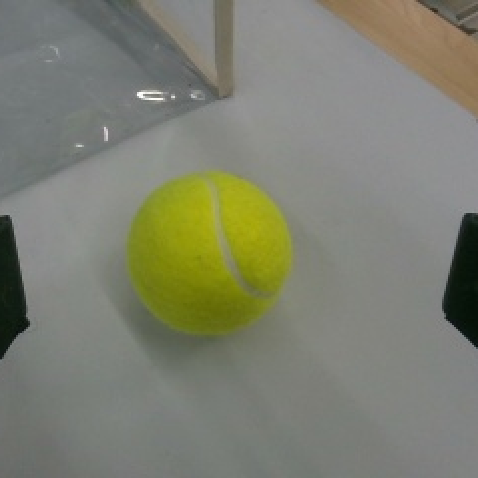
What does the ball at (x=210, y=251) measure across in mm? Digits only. 63
